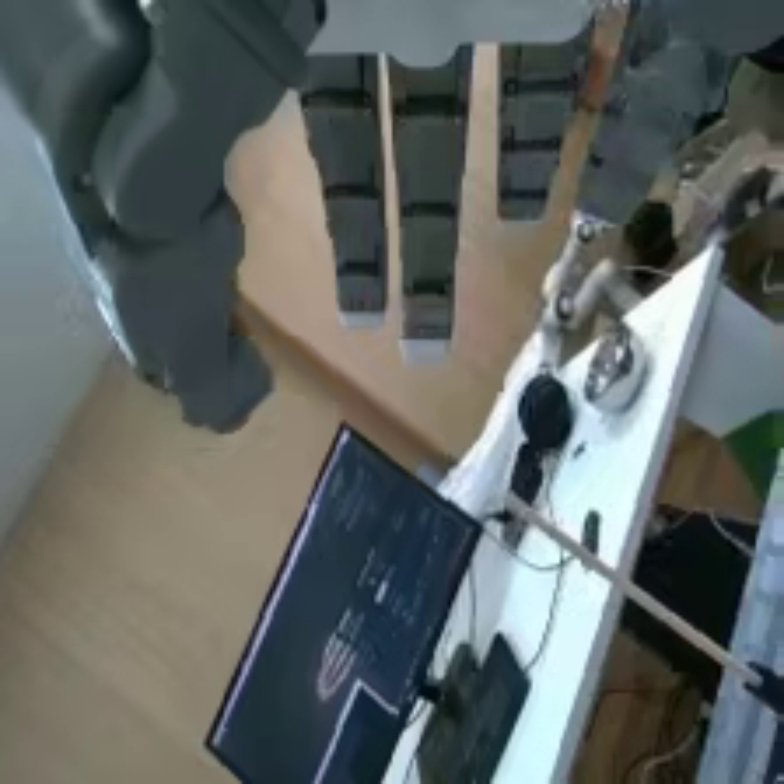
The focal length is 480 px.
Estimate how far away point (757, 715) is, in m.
0.28
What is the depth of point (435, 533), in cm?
92.8
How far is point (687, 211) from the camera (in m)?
2.13
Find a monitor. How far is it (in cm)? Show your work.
Location: (334, 666)
Edge pixels: (272, 594), (429, 662)
Span in the image = sqrt((429 - 272)^2 + (662 - 594)^2) = 171 px
Physical span ≈ 32.1 cm
Distance from the camera = focal length * physical span / span in the image = 480 * 32.1 / 171 = 90.1 cm
